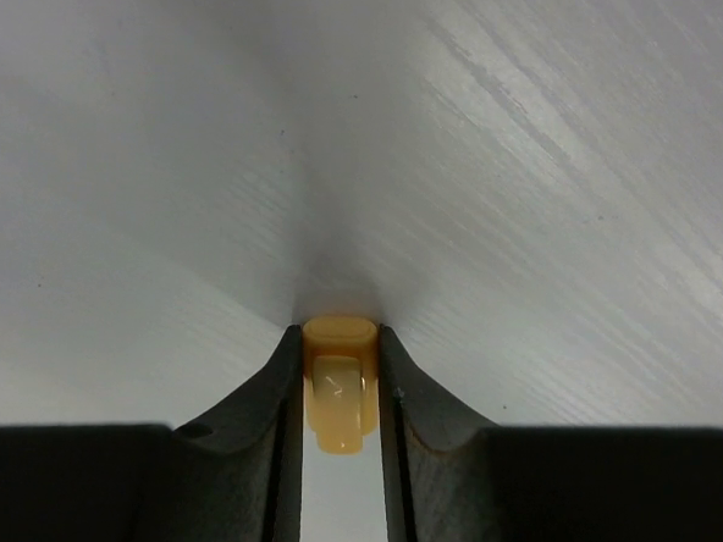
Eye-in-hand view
Query: Camera-to-orange cap located at (338, 392) range? Round it.
Result: approximately 13cm
Query: Camera-to-surface at (360, 276) range? Round it.
Result: approximately 14cm
Query: Camera-to-surface at (87, 372) range? Round it.
Result: approximately 16cm
Query: Camera-to-surface at (679, 112) range? Round it.
Result: approximately 12cm
Query: Camera-to-surface at (34, 375) range? Round it.
Result: approximately 16cm
